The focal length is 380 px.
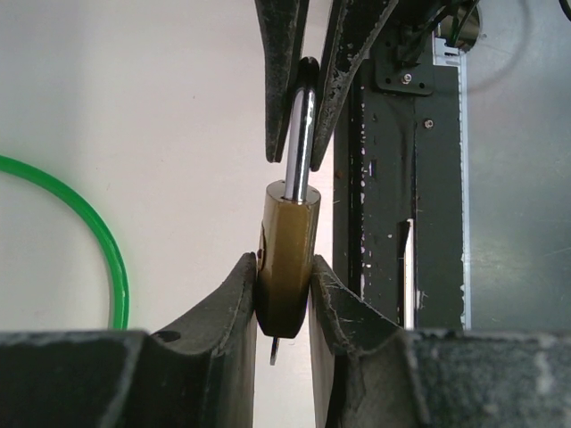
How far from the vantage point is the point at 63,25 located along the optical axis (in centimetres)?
33.2

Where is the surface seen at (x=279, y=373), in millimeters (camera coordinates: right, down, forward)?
(-1, 32, 76)

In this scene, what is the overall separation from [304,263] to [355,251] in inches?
11.23

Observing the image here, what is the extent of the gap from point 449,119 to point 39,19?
406 mm

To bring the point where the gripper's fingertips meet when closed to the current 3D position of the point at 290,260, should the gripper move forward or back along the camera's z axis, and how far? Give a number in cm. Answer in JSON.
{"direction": "back", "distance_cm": 4.0}

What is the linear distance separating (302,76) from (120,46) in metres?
0.31

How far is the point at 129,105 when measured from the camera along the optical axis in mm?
341

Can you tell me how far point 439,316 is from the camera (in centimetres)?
39.9

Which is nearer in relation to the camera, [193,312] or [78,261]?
[193,312]

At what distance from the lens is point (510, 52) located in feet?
1.47

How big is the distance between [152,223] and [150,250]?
24 mm

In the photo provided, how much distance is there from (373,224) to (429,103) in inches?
5.81

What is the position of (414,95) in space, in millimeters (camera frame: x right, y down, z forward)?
(138, -127, 410)

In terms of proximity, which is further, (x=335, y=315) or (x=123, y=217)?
(x=123, y=217)

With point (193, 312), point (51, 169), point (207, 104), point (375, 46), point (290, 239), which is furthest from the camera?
point (375, 46)

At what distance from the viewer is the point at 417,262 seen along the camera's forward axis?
396 mm

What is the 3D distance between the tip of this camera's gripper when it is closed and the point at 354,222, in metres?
0.25

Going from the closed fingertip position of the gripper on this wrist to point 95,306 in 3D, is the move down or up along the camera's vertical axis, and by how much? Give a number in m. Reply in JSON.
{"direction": "down", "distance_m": 0.060}

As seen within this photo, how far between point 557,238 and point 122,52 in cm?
50.9

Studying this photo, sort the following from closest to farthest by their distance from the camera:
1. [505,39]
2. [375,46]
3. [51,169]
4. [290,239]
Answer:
[290,239]
[51,169]
[375,46]
[505,39]

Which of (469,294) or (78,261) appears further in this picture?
(469,294)

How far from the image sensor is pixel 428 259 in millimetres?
400

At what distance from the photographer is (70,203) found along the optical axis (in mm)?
317

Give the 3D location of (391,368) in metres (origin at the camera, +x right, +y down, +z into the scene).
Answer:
(0.009, 0.014, 0.034)

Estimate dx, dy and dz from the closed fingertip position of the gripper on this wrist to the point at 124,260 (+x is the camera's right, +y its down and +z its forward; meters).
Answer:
(-0.139, 0.022, 0.182)

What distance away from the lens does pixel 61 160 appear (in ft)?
1.06

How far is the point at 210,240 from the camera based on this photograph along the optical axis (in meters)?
0.35
